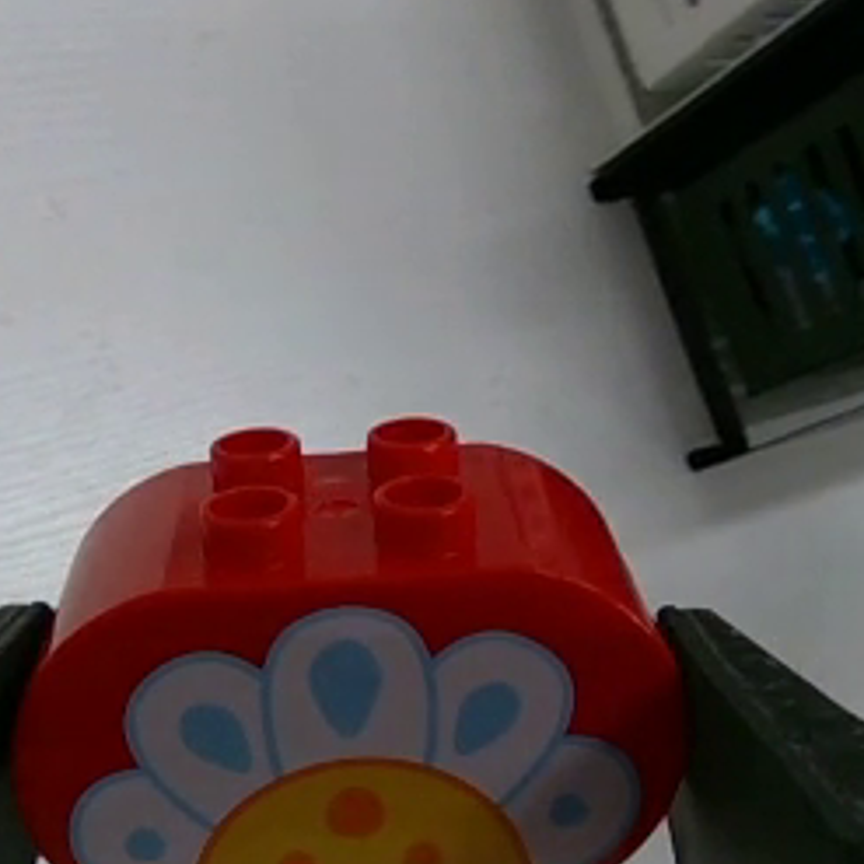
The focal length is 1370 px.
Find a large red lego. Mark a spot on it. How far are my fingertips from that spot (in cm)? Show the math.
Where the fingertips would meet: at (351, 637), depth ≈ 14.9 cm
Large red lego: at (351, 687), depth ≈ 12.1 cm
Forward = object depth − fingertip depth = 12.1 − 14.9 = -2.8 cm
Right of the fingertips ≈ 0.1 cm
Down from the fingertips ≈ 0.1 cm
Straight-line distance = √(forward² + right² + down²) = √((-2.8)² + 0.1² + 0.1²) = 2.8 cm
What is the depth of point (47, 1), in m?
0.393
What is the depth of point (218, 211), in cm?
40.3
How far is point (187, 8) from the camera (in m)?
0.416
